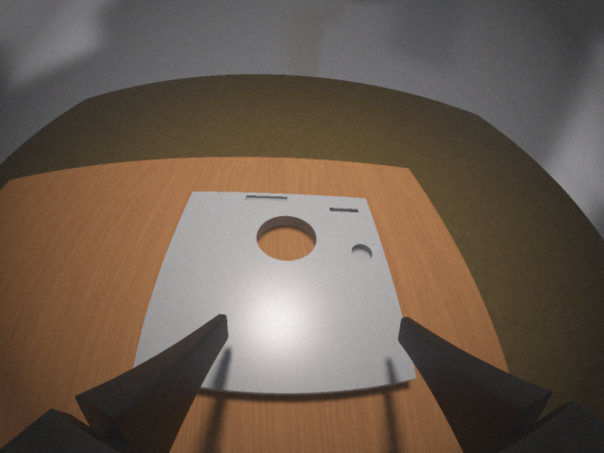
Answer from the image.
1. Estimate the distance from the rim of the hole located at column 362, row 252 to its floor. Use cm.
0.6 cm
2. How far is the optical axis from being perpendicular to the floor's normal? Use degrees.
45 deg
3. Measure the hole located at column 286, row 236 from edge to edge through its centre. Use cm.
5.5 cm
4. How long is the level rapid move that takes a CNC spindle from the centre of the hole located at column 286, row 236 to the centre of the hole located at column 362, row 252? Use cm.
7.0 cm
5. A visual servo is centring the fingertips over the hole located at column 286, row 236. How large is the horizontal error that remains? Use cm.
10.0 cm
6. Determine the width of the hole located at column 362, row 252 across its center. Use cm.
2.0 cm
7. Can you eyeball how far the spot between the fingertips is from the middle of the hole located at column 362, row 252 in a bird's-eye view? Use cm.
9.8 cm
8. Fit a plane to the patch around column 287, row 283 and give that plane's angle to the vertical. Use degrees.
90 deg
